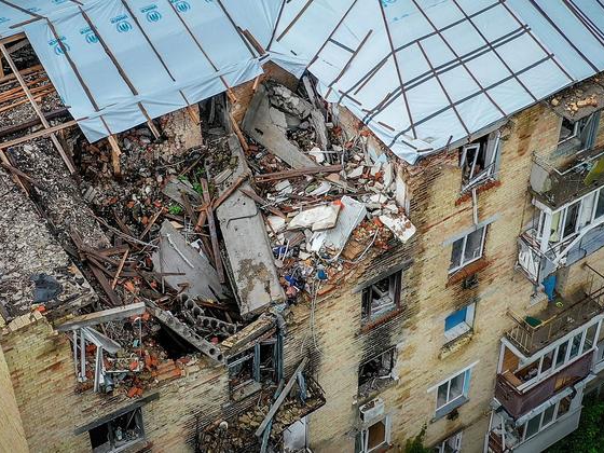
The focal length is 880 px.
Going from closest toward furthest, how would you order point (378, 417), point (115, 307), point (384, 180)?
point (115, 307) < point (384, 180) < point (378, 417)

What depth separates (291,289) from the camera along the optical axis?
22.3m

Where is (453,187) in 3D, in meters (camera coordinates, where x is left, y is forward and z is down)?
(-4.04, 23.65, -1.05)

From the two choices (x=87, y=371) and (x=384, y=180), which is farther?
(x=384, y=180)

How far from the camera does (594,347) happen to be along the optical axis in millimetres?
32085

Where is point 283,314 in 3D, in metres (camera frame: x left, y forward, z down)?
(0.48, 22.22, 2.22)

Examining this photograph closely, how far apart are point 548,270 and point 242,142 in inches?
413

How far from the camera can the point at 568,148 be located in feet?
85.4

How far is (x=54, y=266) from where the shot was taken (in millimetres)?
19933

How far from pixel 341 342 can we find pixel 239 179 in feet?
17.5

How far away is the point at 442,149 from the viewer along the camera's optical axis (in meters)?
22.4

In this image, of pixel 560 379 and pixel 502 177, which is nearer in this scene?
pixel 502 177

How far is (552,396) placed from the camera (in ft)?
106

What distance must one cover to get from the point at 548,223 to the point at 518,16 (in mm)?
6017

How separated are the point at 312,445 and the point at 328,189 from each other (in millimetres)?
8263

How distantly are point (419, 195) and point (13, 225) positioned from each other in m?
10.1

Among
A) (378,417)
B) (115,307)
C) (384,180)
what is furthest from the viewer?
(378,417)

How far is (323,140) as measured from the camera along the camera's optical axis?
2483cm

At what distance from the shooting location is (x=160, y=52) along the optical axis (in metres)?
24.7

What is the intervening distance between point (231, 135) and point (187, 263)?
426cm

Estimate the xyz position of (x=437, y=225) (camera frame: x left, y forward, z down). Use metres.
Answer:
(-3.67, 24.07, -0.01)

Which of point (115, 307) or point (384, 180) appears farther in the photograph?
point (384, 180)

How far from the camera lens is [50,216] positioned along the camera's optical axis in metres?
21.9
